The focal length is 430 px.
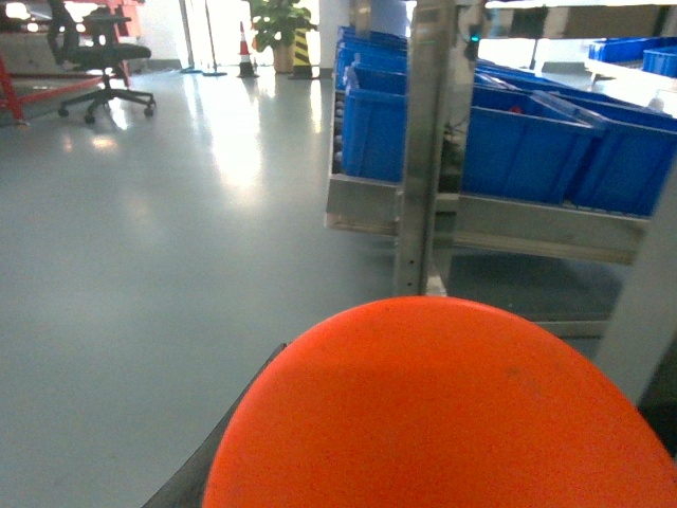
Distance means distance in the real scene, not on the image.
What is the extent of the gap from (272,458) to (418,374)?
0.098 ft

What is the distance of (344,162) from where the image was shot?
0.837 meters

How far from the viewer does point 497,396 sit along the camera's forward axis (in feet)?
0.248

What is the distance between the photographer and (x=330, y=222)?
2.813 feet

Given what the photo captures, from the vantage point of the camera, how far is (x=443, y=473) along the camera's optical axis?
67 millimetres

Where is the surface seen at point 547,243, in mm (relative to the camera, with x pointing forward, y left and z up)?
(858, -410, 36)

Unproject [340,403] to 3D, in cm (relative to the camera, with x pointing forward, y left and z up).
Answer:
(7.6, 0.1, -2.6)

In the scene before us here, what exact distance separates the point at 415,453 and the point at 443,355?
0.80 inches

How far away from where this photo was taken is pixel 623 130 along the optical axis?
0.791 meters

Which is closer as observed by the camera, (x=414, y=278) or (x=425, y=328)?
(x=425, y=328)

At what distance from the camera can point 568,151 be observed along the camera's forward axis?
80.6 centimetres

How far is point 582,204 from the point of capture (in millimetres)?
876

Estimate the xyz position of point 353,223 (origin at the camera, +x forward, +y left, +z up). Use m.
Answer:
(0.843, -0.014, 0.076)

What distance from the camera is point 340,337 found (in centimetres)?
8.7

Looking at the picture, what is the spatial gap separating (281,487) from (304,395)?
0.62 inches

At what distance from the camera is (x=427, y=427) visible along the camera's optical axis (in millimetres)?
72

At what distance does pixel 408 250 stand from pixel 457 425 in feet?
2.405

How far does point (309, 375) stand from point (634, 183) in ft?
3.254

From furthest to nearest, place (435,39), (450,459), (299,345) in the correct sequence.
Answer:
(435,39), (299,345), (450,459)

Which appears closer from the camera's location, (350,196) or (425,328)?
(425,328)

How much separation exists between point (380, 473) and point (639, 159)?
97.8 centimetres

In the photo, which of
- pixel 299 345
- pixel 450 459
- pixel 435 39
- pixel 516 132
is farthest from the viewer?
pixel 516 132

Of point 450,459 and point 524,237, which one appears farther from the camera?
point 524,237
